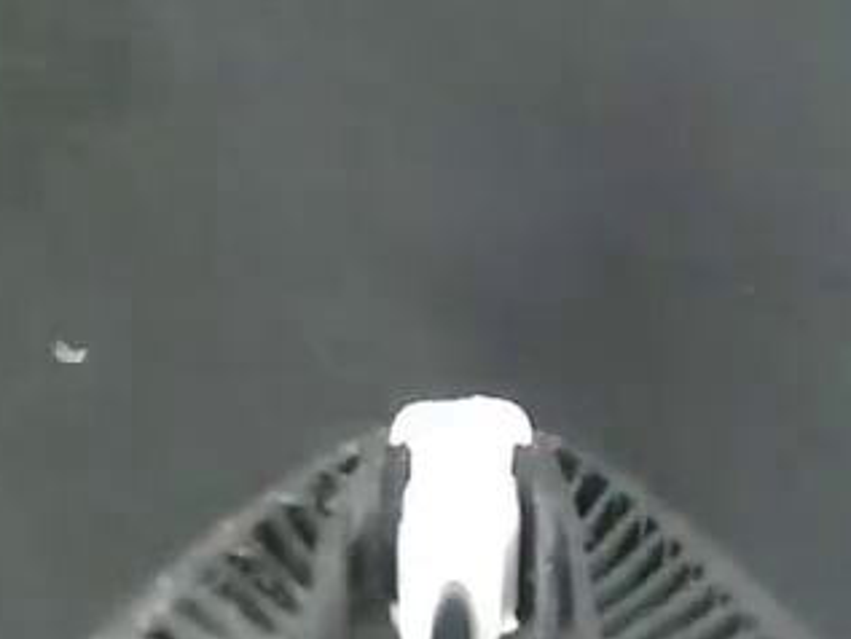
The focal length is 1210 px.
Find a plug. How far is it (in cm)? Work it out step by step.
Pixel: (460, 519)
Edge pixels: (398, 531), (519, 531)
Apparent size = 519 - 398 = 121 px
Physical size ≈ 1.2 cm
Depth = focal length * physical size / apparent size = 1210 * 1.2 / 121 = 12.0 cm
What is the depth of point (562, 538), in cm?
11.2
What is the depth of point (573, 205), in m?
0.22
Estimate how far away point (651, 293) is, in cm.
22.4
